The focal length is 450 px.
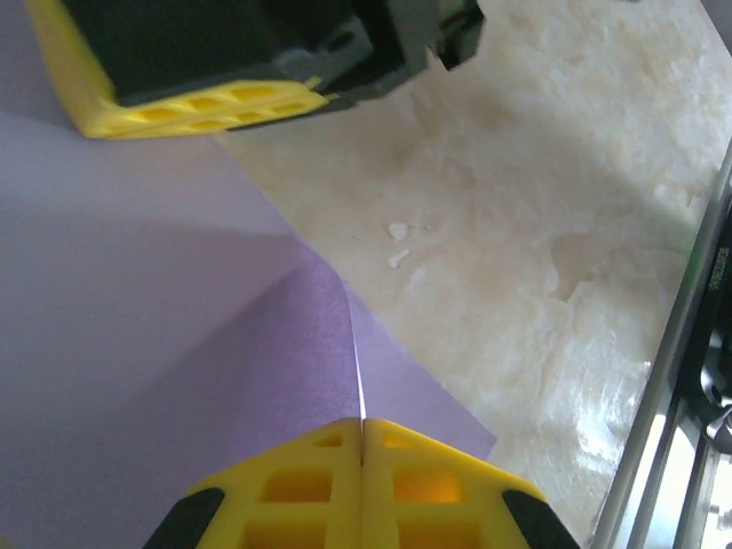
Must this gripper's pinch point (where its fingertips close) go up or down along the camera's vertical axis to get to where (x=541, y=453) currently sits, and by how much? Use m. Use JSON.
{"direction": "down", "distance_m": 0.035}

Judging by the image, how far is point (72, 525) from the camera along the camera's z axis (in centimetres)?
9.9

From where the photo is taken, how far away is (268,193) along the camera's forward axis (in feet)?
0.46

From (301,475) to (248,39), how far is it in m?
0.07

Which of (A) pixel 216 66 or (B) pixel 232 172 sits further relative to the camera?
(B) pixel 232 172

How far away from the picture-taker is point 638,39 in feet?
1.01

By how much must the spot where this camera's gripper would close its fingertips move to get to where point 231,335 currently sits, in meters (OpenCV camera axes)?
(-0.036, -0.018, 0.031)

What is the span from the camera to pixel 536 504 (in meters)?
0.06

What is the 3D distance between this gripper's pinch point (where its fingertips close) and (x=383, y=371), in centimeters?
5.5

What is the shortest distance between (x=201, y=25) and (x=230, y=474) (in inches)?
2.97

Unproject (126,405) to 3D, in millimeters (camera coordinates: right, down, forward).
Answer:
(-57, 31, 109)

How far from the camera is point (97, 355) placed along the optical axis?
108mm

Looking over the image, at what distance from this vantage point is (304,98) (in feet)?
0.35

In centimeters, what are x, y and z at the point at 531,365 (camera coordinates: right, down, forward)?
(7.1, 3.6, 18.4)

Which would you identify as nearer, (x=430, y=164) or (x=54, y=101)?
(x=54, y=101)

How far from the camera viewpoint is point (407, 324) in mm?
157

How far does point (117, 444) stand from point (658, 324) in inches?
10.21

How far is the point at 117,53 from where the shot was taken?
0.08 m

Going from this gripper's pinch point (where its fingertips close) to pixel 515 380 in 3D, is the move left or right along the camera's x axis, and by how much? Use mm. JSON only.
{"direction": "right", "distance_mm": 61}

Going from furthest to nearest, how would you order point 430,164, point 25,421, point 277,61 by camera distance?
point 430,164, point 25,421, point 277,61

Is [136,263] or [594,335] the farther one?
[594,335]

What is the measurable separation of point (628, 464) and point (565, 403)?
1.96 inches

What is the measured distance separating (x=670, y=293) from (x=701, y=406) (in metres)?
0.06

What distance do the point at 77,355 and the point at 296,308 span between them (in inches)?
2.28

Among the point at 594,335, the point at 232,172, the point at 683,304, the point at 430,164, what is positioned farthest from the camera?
the point at 683,304

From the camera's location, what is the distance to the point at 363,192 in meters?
0.16

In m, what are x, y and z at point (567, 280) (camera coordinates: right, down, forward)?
(0.097, 0.001, 0.209)
